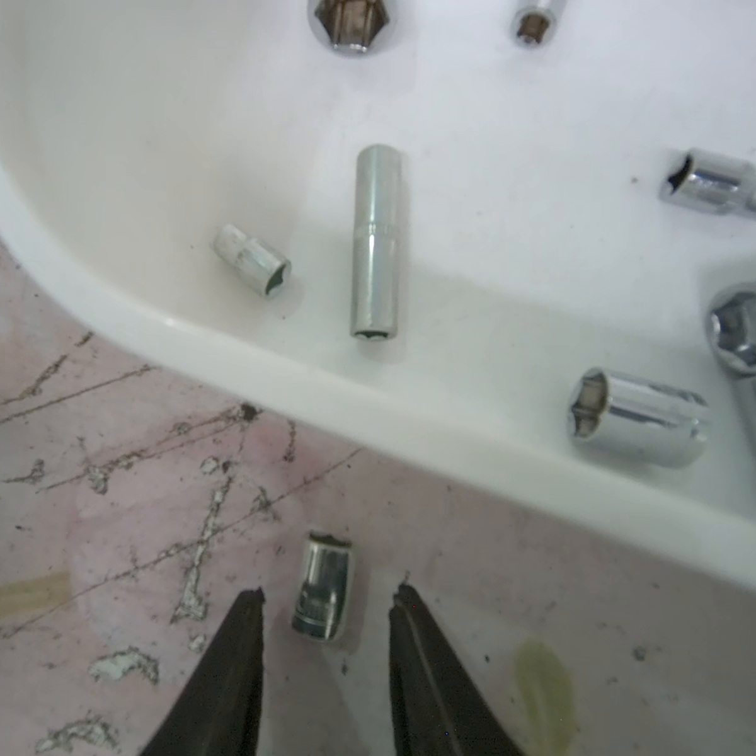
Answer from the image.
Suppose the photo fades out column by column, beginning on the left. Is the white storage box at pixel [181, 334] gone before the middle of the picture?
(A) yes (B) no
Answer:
A
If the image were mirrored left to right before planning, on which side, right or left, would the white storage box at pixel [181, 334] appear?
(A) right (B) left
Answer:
A
